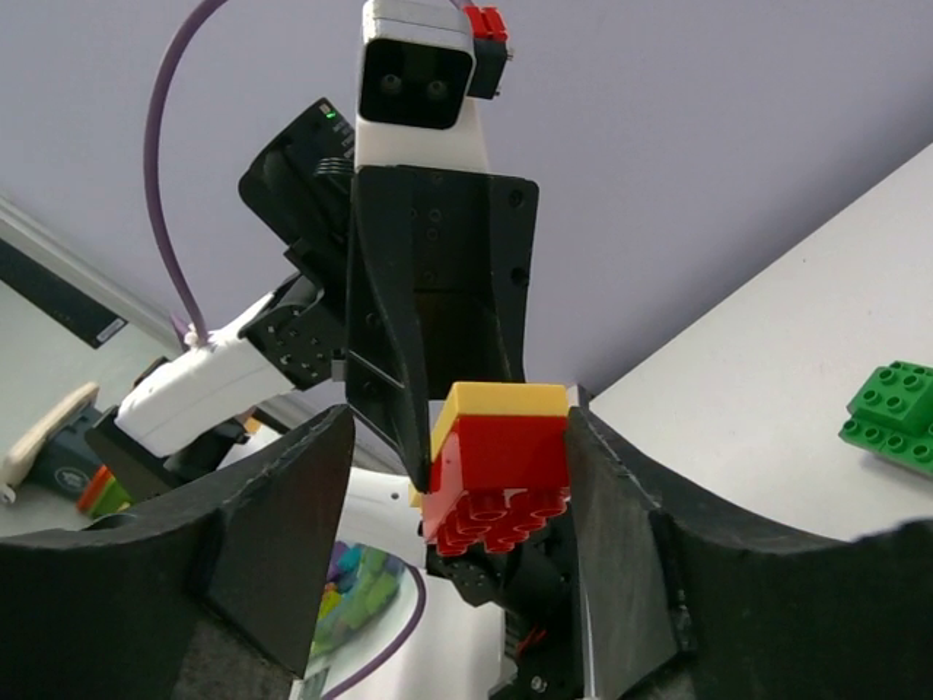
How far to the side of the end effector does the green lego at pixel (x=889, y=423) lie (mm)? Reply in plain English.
In the left-right direction, the green lego at pixel (x=889, y=423) is displaced from the claw by 250 mm to the right.
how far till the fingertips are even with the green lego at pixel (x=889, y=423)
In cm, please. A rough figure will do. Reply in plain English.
Depth-wise, along the approach, the green lego at pixel (x=889, y=423) lies in front of the fingers by 10 cm.
